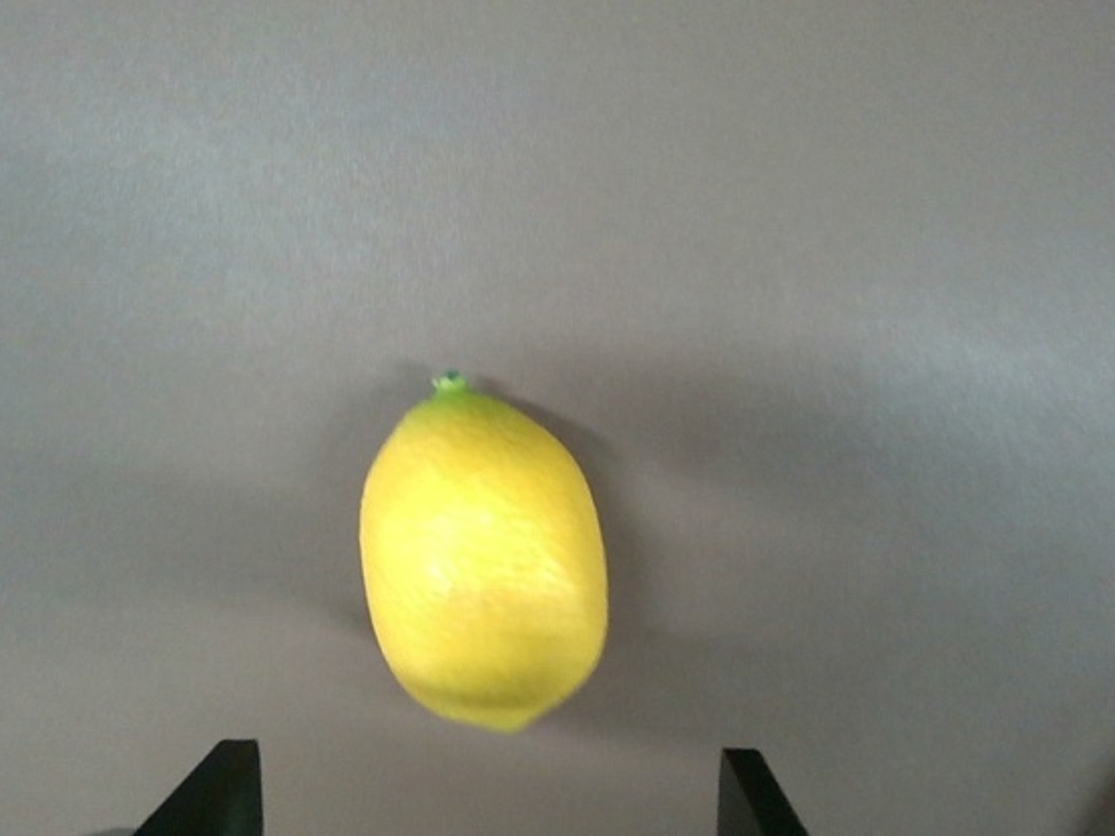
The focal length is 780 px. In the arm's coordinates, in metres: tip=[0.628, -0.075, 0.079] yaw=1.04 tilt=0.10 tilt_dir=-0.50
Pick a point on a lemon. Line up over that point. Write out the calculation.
Lemon: pixel (483, 557)
Going straight down, the gripper lands at: (498, 717)
Gap right in the picture ~ -0.002 m
Gap up in the picture ~ 0.044 m
Picture right, in the arm's axes = (cos(yaw), sin(yaw)) = (cos(1.04), sin(1.04)) = (0.506, 0.862)
Picture up, in the arm's axes = (-sin(yaw), cos(yaw)) = (-0.862, 0.506)
Move = gap right * picture right + gap up * picture up = -0.002 * (0.506, 0.862) + 0.044 * (-0.862, 0.506) = (-0.039, 0.021) m
Target = tip + move = (0.628, -0.075) + (-0.039, 0.021) = (0.589, -0.054) m
Distance to move = sqrt((-0.039)**2 + 0.021**2) = 0.044 m
Lined up before moving (within 0.02 m)? 0.044 >= 0.02, so no
